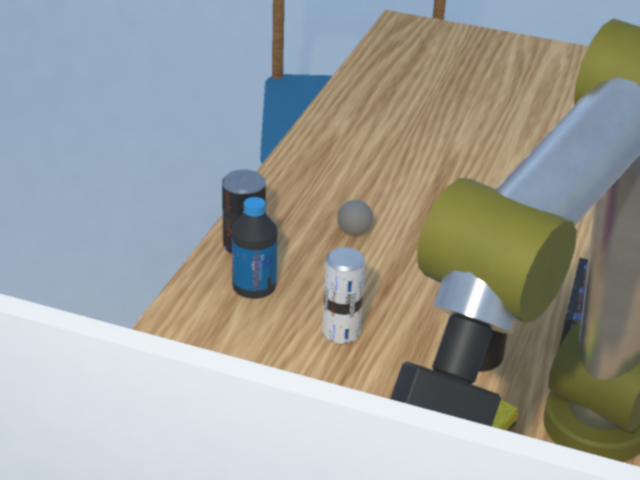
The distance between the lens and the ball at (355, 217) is 1.79 m.
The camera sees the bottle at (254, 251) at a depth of 1.64 m.
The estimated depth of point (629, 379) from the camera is 1.37 m.
